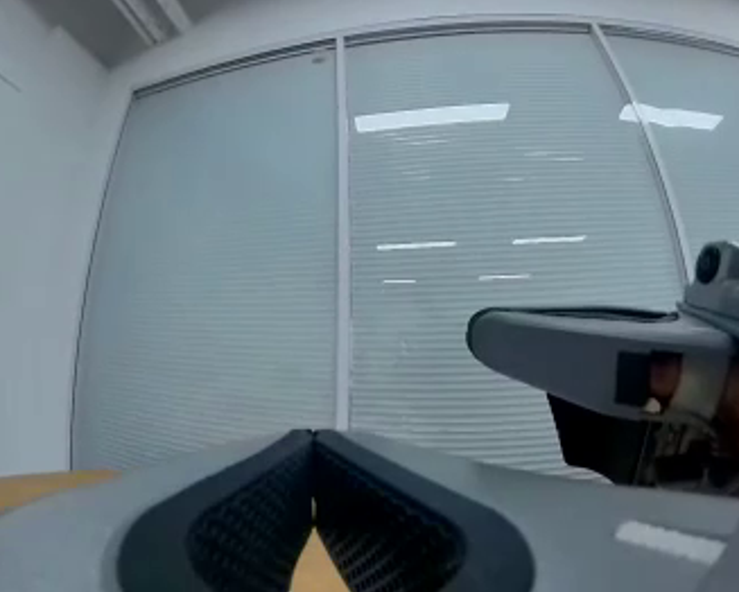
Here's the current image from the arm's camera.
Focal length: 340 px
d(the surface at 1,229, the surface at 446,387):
170 cm
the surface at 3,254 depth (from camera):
86 cm
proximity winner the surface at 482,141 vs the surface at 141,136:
The surface at 482,141
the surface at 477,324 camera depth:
16 cm
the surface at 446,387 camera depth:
95 cm
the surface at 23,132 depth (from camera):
90 cm
